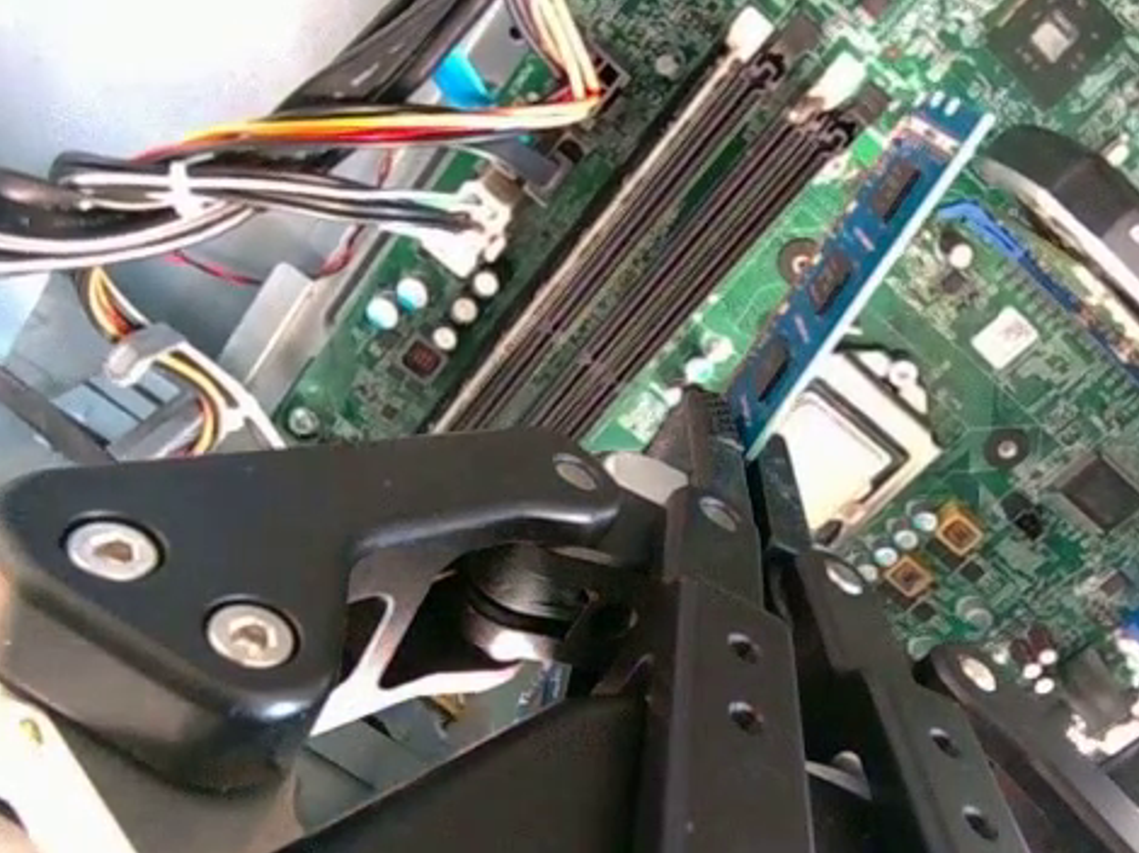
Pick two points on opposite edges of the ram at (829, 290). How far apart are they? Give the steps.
True size ~ 6.1 cm
Endpoints: (737, 423), (960, 103)
Size in pixels = sqrt((960 - 737)**2 + (423 - 103)**2) = 390 px
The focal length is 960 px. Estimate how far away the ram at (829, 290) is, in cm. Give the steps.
Depth = focal length * true size / size in pixels = 960 * 6.1 / 390 = 15.0 cm
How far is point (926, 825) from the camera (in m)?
0.084
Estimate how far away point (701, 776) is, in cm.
7.6
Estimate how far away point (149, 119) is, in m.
0.244
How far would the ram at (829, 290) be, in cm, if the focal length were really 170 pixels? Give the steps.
Depth = focal length * true size / size in pixels = 170 * 6.1 / 390 = 2.7 cm
